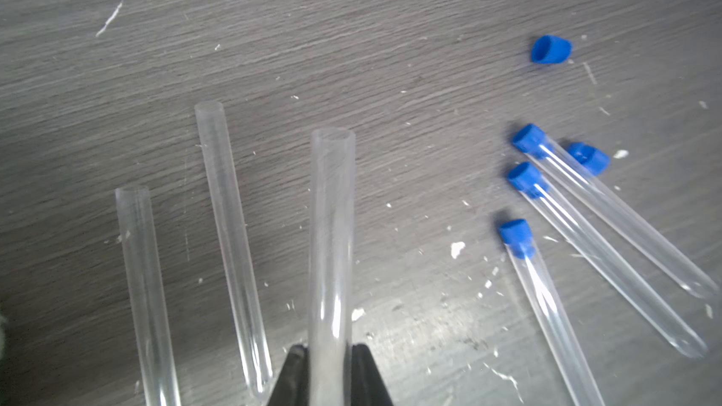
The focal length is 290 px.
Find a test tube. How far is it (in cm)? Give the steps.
Pixel: (139, 245)
Opposite edges: (135, 329), (168, 324)
Size in the image = √((168 − 135)² + (329 − 324)²) = 33 px
Real size ≈ 1.7 cm
Distance = focal length × real size / size in the image = 290 × 1.7 / 33 = 14.9 cm
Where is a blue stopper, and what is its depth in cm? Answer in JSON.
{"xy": [552, 49], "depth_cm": 18.4}
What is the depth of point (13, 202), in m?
0.150
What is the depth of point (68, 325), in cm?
14.7
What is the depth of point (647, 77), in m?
0.205
